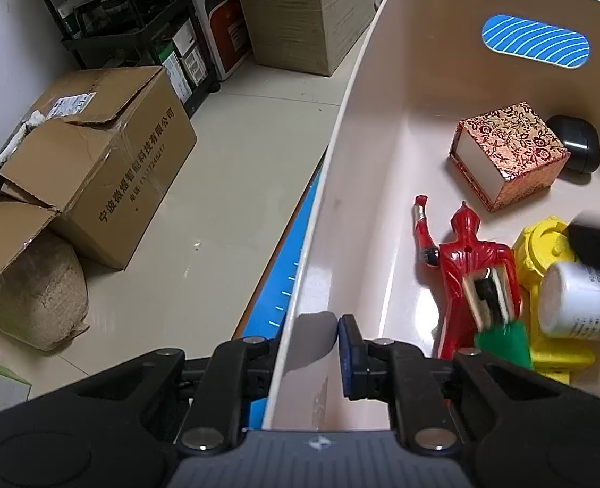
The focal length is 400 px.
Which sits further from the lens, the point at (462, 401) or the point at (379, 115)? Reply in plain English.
Of the point at (379, 115) and the point at (462, 401), the camera is farther from the point at (379, 115).
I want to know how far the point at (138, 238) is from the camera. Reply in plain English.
The camera is separated from the point at (138, 238) by 82.6 cm.
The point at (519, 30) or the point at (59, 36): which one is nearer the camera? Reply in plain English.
Of the point at (519, 30) and the point at (59, 36), the one in front from the camera's view is the point at (519, 30).
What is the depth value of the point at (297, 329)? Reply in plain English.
The estimated depth of the point at (297, 329) from the camera is 10.2 cm.
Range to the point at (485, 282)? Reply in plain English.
The point at (485, 282) appears at a camera distance of 17.5 cm.
